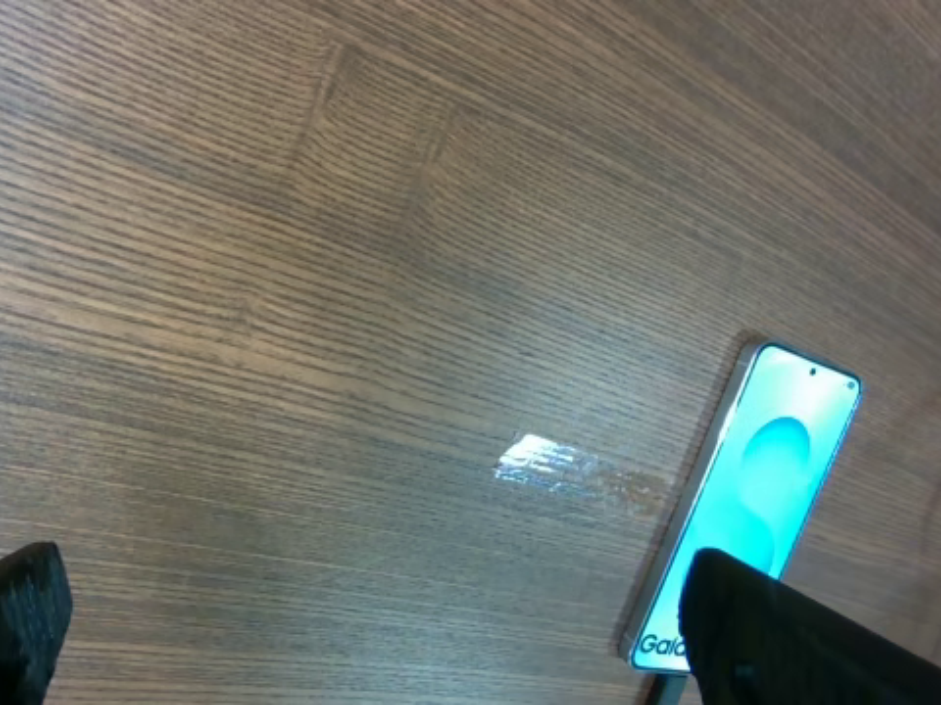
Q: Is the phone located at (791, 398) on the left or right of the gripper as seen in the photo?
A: My answer: right.
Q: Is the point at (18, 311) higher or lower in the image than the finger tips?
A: The point at (18, 311) is higher in the image.
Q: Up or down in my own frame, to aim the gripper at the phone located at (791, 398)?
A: Move the gripper down.
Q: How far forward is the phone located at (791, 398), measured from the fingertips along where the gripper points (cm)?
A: About 15.3cm, forward only.
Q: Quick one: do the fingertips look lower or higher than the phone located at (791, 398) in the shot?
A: In the shot, the fingertips appear lower than the phone located at (791, 398).
